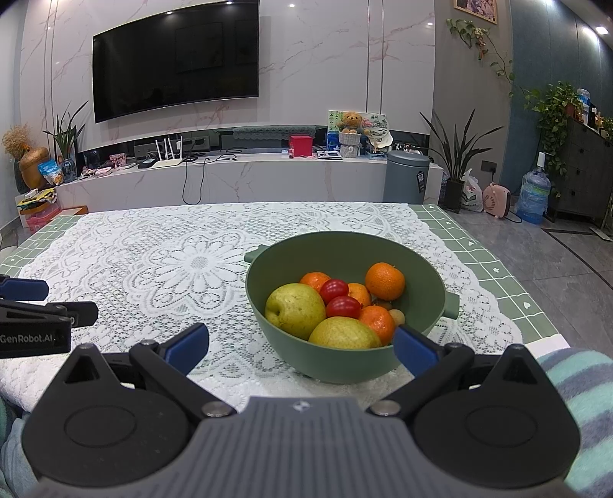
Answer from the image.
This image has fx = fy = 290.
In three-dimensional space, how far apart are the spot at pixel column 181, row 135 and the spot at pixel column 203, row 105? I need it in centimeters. 25 centimeters
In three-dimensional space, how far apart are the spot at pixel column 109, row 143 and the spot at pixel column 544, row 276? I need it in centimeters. 297 centimeters
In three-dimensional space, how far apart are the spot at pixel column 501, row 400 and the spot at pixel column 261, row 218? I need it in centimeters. 58 centimeters
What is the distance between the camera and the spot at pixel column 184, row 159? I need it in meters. 1.69 meters
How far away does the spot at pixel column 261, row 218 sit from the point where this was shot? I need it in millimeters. 598 millimeters
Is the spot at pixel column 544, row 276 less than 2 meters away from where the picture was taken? yes
